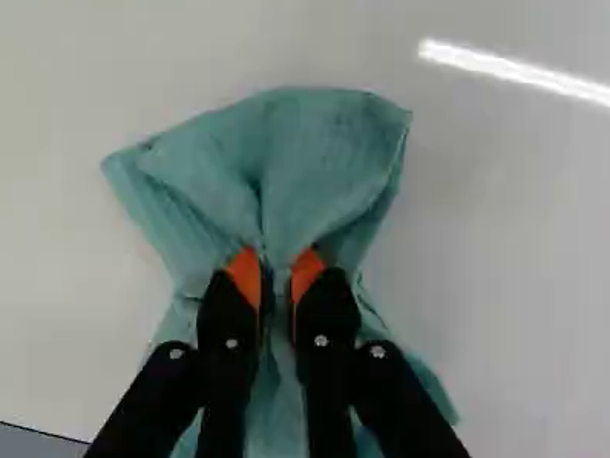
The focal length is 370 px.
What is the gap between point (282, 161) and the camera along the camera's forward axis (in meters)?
0.16

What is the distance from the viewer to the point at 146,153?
177mm

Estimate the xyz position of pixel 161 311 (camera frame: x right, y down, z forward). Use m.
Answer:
(-0.083, 0.047, 0.210)

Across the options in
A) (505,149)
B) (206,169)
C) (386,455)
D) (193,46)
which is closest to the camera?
(386,455)

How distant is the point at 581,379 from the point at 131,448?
24.8cm

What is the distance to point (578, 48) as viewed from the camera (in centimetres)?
20.7

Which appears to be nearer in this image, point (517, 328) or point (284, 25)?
point (284, 25)

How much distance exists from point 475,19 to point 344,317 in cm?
18.2

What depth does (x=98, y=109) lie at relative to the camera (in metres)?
0.19

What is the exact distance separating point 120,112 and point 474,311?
0.23 m

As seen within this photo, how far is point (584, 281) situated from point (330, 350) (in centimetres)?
18.0

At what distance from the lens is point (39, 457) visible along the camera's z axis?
1028 millimetres

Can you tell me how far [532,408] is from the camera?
9.20 inches

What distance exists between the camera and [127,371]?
0.701 feet

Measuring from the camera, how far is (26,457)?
3.366ft

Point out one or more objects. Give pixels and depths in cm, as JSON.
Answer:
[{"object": "green towel", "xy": [299, 150], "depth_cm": 16.3}]

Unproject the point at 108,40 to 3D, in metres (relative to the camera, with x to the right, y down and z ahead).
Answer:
(-0.111, -0.106, 0.186)

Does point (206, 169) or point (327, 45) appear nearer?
point (206, 169)
